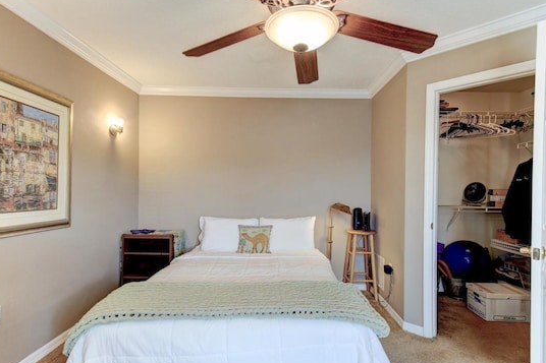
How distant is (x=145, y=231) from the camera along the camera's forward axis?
338 cm

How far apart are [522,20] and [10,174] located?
11.8 feet

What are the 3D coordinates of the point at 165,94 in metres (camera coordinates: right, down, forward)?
(-1.29, -1.06, 3.64)

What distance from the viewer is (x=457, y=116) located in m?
3.12

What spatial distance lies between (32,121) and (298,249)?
2.47m

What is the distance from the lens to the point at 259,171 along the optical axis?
11.9 ft

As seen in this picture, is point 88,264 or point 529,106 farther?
point 529,106

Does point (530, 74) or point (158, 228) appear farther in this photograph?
point (158, 228)

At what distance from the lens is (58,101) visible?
2.37 m

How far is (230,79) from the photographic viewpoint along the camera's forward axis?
130 inches

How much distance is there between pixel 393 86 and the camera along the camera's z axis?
2920 millimetres

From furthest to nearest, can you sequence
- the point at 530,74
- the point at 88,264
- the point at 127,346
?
the point at 88,264 → the point at 530,74 → the point at 127,346

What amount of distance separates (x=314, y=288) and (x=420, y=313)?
1300 mm

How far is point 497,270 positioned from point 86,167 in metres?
4.49

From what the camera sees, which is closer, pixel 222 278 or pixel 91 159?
pixel 222 278

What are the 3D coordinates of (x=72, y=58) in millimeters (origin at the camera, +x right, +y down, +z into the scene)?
(-1653, -1021, 2544)

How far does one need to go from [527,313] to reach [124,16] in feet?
14.1

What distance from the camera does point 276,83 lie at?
3.39 m

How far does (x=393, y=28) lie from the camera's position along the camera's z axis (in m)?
1.60

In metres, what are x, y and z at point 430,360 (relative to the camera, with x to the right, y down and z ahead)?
(1.16, 1.32, 2.08)

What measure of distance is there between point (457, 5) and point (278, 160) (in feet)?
7.40

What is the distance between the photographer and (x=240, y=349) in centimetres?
149

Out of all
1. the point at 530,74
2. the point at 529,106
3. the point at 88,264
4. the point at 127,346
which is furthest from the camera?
the point at 529,106
